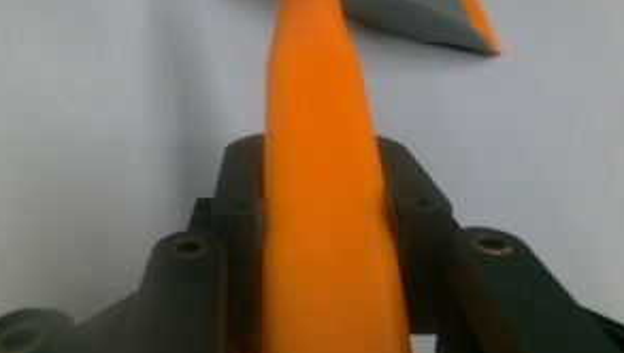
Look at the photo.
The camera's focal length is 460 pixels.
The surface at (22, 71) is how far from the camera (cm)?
16.2 cm
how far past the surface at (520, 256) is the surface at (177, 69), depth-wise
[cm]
11.2 cm
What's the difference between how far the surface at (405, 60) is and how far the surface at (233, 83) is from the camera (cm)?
3.5 cm
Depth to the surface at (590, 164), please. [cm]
21.4 cm
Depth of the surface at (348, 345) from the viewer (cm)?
6.3 cm
